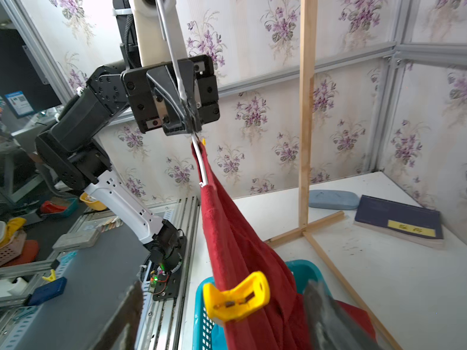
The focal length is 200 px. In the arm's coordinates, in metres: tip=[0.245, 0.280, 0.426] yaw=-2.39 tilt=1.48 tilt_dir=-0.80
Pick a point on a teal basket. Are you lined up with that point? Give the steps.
Teal basket: at (302, 268)
Going straight down, the gripper lands at: (230, 316)
Gap right in the picture ~ 0.112 m
Gap up in the picture ~ 0.215 m
Picture right, in the arm's axes = (cos(yaw), sin(yaw)) = (cos(-2.39), sin(-2.39)) = (-0.731, -0.683)
Picture up, in the arm's axes = (-sin(yaw), cos(yaw)) = (0.683, -0.731)
Move = gap right * picture right + gap up * picture up = 0.112 * (-0.731, -0.683) + 0.215 * (0.683, -0.731) = (0.065, -0.234) m
Target = tip + move = (0.245, 0.280) + (0.065, -0.234) = (0.310, 0.046) m
Distance to move = sqrt(0.065**2 + (-0.234)**2) = 0.243 m
Lined up (within 0.02 m)? 0.243 >= 0.02, so no
